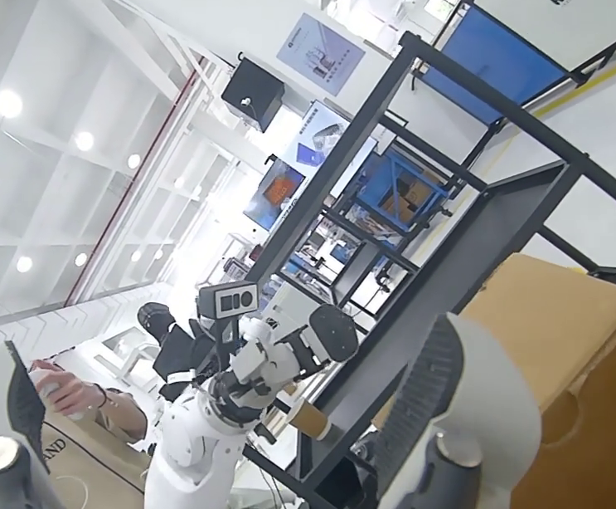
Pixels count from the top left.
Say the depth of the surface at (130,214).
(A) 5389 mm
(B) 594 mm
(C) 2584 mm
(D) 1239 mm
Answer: (A) 5389 mm
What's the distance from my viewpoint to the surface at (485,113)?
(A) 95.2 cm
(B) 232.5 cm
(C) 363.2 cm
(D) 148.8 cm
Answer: (C) 363.2 cm
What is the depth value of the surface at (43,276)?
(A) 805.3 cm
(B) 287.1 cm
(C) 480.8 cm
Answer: (C) 480.8 cm
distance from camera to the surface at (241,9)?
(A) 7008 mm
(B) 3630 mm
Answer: (B) 3630 mm
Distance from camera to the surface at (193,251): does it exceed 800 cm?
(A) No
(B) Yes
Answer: (A) No
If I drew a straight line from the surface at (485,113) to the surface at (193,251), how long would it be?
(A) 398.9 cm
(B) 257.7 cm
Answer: (A) 398.9 cm
